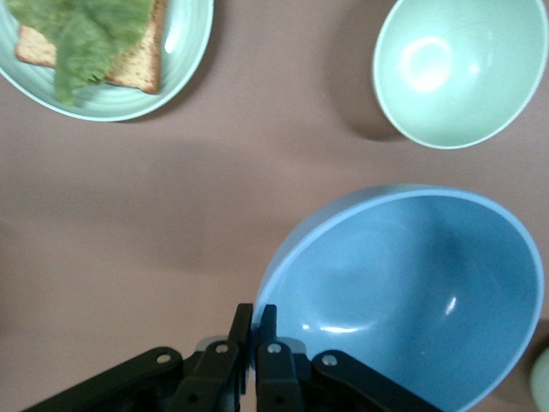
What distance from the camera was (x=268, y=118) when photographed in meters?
0.318

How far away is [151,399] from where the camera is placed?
0.353ft

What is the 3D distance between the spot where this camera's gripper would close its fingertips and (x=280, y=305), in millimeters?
20

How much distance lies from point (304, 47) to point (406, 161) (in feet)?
0.487

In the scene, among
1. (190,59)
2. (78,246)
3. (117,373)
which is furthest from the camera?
(78,246)

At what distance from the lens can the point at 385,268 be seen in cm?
18.8

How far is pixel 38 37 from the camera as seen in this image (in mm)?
270

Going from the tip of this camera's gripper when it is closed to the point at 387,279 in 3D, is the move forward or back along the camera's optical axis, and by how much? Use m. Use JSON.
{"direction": "forward", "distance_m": 0.026}

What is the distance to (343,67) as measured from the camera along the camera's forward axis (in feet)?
1.001

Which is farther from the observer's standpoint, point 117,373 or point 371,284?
point 371,284

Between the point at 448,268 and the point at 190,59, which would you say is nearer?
the point at 448,268

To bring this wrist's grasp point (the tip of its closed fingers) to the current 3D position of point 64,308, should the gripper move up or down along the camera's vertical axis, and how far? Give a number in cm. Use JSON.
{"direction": "down", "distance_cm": 5.0}

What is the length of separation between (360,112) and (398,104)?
0.117ft

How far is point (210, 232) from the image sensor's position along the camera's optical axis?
1.153 feet

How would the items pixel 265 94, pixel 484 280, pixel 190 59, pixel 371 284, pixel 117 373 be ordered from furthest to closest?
pixel 265 94
pixel 190 59
pixel 371 284
pixel 484 280
pixel 117 373

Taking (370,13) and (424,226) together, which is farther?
(370,13)

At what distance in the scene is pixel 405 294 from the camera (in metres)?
0.190

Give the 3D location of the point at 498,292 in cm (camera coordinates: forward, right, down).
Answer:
(15.8, 10.7, 4.0)

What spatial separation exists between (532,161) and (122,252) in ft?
1.443

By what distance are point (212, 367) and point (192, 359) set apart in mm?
18

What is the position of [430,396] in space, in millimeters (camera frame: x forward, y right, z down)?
(169, 78, 96)

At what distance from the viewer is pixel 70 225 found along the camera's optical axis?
1.131ft

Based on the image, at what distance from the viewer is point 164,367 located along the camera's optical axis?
0.348 ft

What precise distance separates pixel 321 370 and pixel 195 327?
0.313 metres

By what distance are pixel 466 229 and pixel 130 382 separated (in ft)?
0.499

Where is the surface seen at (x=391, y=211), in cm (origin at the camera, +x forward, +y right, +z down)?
(16.8, 5.8, 0.1)

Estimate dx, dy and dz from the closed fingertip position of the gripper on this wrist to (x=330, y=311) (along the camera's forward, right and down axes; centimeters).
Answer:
(2.9, 4.1, -0.3)
